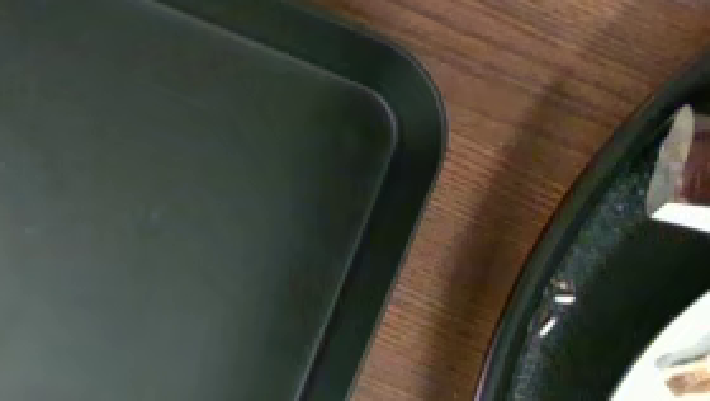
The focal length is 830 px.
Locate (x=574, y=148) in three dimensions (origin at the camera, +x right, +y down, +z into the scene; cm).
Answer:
(7.0, -1.6, 25.5)

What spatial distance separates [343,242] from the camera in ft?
0.830

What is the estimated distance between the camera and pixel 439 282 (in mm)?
256

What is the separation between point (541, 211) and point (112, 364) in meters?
0.138

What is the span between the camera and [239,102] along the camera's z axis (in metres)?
0.250

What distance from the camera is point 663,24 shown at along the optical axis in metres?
0.254

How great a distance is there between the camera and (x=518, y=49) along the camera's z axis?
0.832 ft

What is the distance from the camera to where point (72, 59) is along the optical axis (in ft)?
0.816

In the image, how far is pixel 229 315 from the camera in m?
0.253

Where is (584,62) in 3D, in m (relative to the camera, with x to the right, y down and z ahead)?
(0.073, -0.044, 0.254)

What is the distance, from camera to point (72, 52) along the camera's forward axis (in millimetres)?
249

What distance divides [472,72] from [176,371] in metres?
0.128

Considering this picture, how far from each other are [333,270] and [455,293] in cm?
3.9

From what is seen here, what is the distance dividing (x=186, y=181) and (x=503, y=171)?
0.315 feet

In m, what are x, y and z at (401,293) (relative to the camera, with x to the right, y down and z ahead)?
(0.015, 0.029, 0.256)

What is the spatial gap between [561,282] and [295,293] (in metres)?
0.082

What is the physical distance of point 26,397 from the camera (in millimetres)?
253
